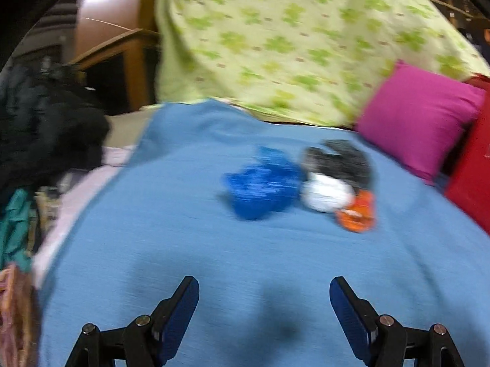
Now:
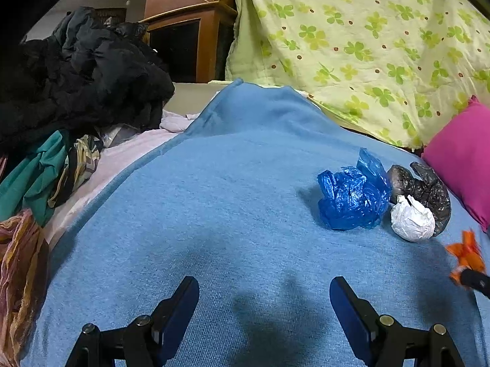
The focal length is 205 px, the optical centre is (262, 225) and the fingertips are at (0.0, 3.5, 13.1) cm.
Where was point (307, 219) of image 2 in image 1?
[224, 216]
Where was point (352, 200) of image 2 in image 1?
[256, 192]
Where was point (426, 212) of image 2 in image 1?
[336, 183]
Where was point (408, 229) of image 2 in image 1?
[320, 202]
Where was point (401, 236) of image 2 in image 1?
[317, 210]
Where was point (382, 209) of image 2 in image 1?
[291, 191]
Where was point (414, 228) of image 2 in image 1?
[326, 199]
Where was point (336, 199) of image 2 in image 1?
[242, 194]
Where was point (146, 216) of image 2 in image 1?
[105, 245]
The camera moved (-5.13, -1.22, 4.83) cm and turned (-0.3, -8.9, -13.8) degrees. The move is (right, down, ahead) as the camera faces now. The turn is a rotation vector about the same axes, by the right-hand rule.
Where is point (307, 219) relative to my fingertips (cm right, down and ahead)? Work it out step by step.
Same point in image 1: (224, 216)
Lens distortion: small
With the camera's turn undone = (224, 216) rotated by (0.3, 8.9, 13.8) degrees = (259, 210)
Disparity in x = 259 - 307 = -48 px
Pixels from centre = 259 - 262 = -3 px
Depth = (focal length × move right - pixels from centre × move ahead) / disparity = (205 × (-5.13) - (-3) × 4.83) / (-48) = (-1051.65 - (-14.49)) / (-48) = -1037.16 / (-48) = 21.6 cm
Right of the camera = (x - centre x) × depth / focal length = (307 - 262) × 21.6 / 205 = 4.7 cm
Down from the camera = (y - centre y) × depth / focal length = (219 - 225) × 21.6 / 205 = -0.6 cm
Offset = (right, down, depth) - fingertips = (4.7, -0.6, 21.6) - (0.0, 3.5, 13.1) = (4.7, -4.1, 8.5) cm
Would closing now pinch that exact spot? no
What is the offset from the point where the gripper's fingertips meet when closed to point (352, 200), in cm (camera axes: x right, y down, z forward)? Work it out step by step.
Same point in image 1: (256, 192)
Lens distortion: too large to triangulate
Depth by eye ≈ 18.9 cm
Right of the camera ≈ 8.9 cm
Down from the camera ≈ -2.4 cm
Offset = (right, down, depth) - fingertips = (8.9, -2.4, 18.9) - (0.0, 3.5, 13.1) = (8.9, -5.9, 5.8) cm
Would closing now pinch that exact spot? no
